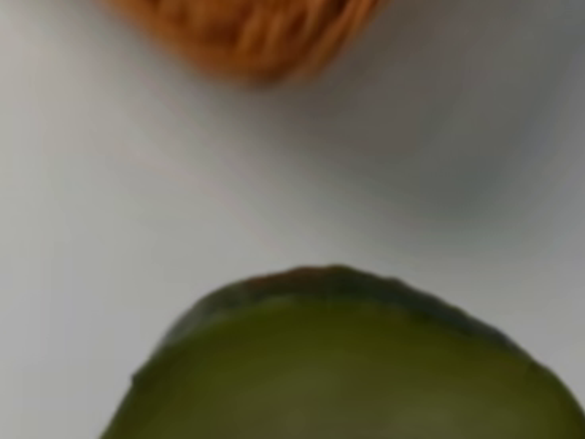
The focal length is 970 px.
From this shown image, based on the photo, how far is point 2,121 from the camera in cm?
32.6

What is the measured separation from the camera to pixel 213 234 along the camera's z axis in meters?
0.322

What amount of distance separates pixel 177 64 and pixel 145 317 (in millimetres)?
86

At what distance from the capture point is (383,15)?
333 millimetres

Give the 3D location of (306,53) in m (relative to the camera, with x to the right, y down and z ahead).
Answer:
(0.004, -0.046, 0.266)

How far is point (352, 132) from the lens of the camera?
1.074ft

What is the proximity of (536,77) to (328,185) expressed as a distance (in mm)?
81

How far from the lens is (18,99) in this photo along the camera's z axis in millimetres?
327

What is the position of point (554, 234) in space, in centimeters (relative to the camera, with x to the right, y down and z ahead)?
(8.8, 0.5, 32.4)

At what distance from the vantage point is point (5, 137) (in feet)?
1.068

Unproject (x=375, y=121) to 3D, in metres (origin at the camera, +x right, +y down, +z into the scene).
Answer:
(0.028, -0.033, 0.328)

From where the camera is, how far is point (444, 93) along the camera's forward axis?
330 millimetres

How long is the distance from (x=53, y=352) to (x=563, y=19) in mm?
205

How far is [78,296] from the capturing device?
319 mm

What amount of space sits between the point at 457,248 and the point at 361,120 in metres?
0.054

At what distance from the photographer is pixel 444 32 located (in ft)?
1.090

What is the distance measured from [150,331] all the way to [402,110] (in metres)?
0.112

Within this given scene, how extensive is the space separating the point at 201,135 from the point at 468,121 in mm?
91
